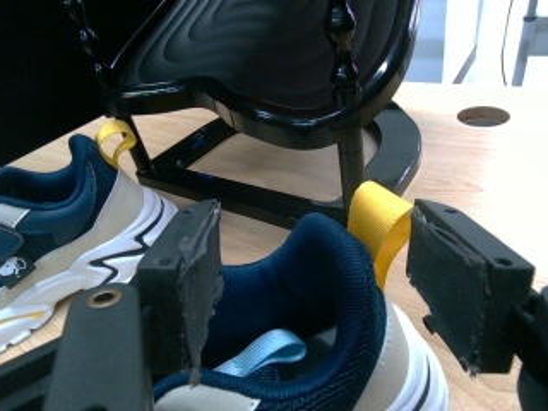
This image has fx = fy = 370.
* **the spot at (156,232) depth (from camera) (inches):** 11.3
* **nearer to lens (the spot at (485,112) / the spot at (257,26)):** spot at (257,26)
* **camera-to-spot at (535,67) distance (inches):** 60.2
